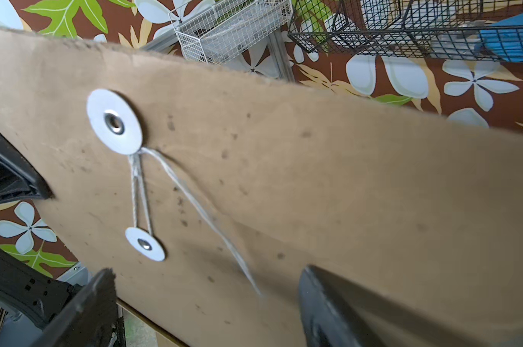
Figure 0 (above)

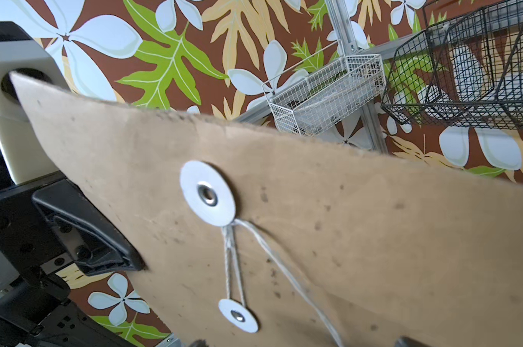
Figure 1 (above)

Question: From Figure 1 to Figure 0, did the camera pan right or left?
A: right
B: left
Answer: A

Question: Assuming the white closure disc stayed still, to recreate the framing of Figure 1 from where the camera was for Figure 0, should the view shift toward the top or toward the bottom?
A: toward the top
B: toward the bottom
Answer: A

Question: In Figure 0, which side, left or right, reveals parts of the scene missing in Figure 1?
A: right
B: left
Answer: A

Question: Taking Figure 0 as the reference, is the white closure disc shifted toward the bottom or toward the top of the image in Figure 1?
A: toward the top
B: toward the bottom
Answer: B

